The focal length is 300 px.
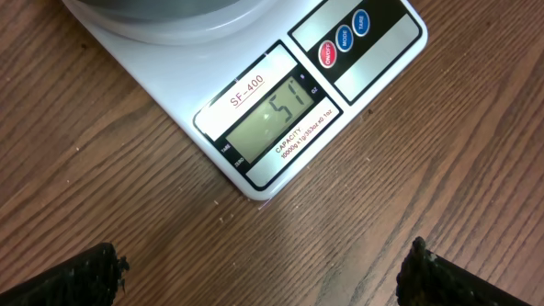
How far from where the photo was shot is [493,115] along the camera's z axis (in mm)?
201

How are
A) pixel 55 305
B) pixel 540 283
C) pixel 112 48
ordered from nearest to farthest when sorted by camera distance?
pixel 55 305, pixel 112 48, pixel 540 283

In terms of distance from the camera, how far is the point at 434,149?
0.195m

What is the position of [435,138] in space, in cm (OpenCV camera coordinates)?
(10.6, -1.0, 19.5)

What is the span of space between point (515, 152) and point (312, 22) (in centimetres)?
16.1

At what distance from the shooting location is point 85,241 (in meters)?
0.168

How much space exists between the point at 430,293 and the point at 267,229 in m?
0.106

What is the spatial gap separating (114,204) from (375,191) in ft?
0.518

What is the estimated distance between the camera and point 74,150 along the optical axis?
172 millimetres

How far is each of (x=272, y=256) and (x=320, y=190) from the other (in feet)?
0.162

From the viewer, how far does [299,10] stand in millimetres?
169

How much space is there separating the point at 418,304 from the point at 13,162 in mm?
213

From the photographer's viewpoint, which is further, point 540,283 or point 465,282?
point 540,283

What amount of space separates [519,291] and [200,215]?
0.208m

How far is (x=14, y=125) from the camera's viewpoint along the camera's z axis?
0.170 m

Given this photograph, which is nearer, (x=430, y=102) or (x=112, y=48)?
(x=112, y=48)

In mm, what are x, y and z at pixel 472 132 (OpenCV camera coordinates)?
(133, -13, 198)

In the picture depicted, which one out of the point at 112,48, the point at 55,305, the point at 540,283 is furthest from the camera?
the point at 540,283

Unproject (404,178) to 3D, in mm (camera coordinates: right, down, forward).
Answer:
(84, 16, 191)

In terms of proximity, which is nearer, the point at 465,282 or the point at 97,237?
the point at 465,282

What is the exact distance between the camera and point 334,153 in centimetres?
18.7

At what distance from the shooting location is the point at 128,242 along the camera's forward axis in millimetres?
170

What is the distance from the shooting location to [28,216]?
166 millimetres
